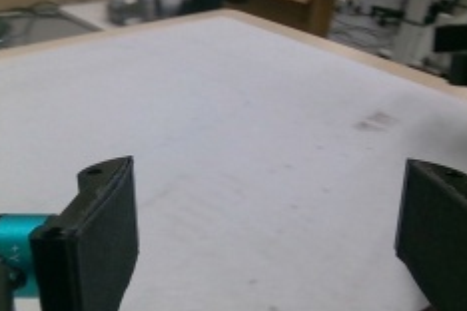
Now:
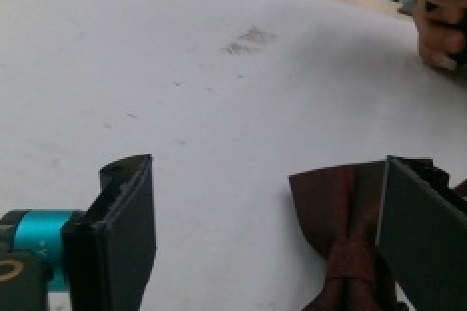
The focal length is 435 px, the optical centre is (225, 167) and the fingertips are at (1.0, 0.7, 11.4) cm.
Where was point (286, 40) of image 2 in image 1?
[406, 125]
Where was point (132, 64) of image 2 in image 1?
[286, 129]
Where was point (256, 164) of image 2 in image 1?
[383, 214]
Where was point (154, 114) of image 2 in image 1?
[305, 168]
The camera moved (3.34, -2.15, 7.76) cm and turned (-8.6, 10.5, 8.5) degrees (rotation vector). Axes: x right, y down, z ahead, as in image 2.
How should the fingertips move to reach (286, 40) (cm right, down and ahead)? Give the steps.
Match in image 1: (406, 125)
Lens distortion: small
With the camera's turn undone = (406, 125) rotated by (8.6, -10.5, -8.5) degrees = (310, 42)
Shift in x = 310 − 286 = 24 px
Pixels from centre = 310 − 225 = 85 px
Depth = (focal length × move right − pixels from centre × move ahead) / shift = (435 × 3.34 − 85 × 7.76) / 24 = (1452.9 − 659.6) / 24 = 793.3 / 24 = 33.1 cm
Right of the camera = (x − centre x) × depth / focal length = (286 − 225) × 33.1 / 435 = 4.6 cm
Down from the camera = (y − centre y) × depth / focal length = (40 − 167) × 33.1 / 435 = -9.7 cm
From the fingertips = (right, down, depth) − fingertips = (4.6, -9.7, 33.1) − (1.0, 0.7, 11.4) = (3.6, -10.4, 21.7) cm
Between the fingers? no
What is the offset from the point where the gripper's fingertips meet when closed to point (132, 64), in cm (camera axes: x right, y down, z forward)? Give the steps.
Match in image 1: (286, 129)
Lens distortion: small
With the camera's turn undone = (286, 129) rotated by (8.6, -10.5, -8.5) degrees = (195, 60)
Shift in x = 195 − 132 = 63 px
Pixels from centre = 195 − 225 = -30 px
Depth = (focal length × move right − pixels from centre × move ahead) / shift = (435 × 3.34 − (-30) × 7.76) / 63 = (1452.9 − (-232.8)) / 63 = 1685.7 / 63 = 26.8 cm
Right of the camera = (x − centre x) × depth / focal length = (132 − 225) × 26.8 / 435 = -5.7 cm
Down from the camera = (y − centre y) × depth / focal length = (64 − 167) × 26.8 / 435 = -6.3 cm
From the fingertips = (right, down, depth) − fingertips = (-5.7, -6.3, 26.8) − (1.0, 0.7, 11.4) = (-6.7, -7.0, 15.4) cm
Between the fingers? no
